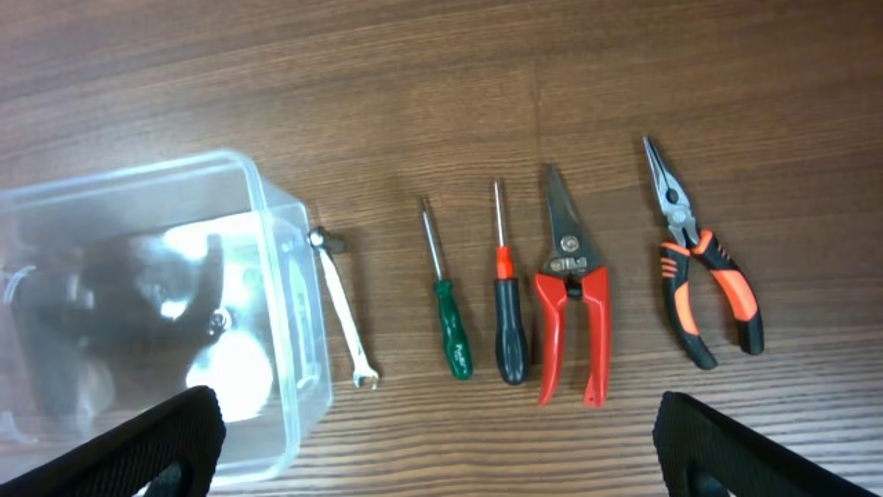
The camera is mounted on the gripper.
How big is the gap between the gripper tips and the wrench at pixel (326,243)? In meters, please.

About 0.243 m.

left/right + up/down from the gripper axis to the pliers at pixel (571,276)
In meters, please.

0.094 m right, 0.080 m down.

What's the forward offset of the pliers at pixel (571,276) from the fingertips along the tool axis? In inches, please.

About 8.2 in.

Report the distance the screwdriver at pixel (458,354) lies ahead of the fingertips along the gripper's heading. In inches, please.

About 7.3 in.

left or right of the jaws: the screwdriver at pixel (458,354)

Right.

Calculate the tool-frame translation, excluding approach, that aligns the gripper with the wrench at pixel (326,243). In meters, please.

0.081 m left, 0.060 m down.

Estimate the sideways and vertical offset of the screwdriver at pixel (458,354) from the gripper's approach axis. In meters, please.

0.014 m right, 0.130 m down.

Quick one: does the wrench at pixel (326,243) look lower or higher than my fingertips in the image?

Higher.

